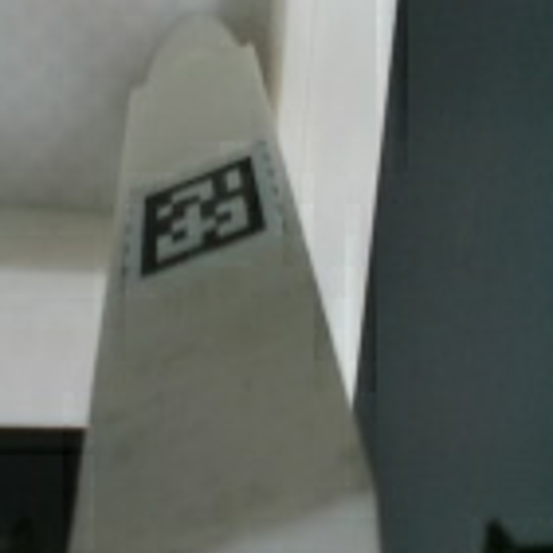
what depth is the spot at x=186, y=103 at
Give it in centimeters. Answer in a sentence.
The range from the camera to the spot at x=186, y=103 is 14.2 cm.
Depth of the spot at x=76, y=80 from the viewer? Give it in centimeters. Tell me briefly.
The depth of the spot at x=76, y=80 is 17.7 cm.
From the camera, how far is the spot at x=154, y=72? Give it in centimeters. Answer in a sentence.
The spot at x=154, y=72 lies at roughly 16.5 cm from the camera.
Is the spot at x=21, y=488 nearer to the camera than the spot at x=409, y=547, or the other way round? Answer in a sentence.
The nearer to the camera, of the spot at x=409, y=547 and the spot at x=21, y=488, is the spot at x=21, y=488.
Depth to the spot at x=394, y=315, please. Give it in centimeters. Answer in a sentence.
From where the picture was taken, the spot at x=394, y=315 is about 21.5 cm away.
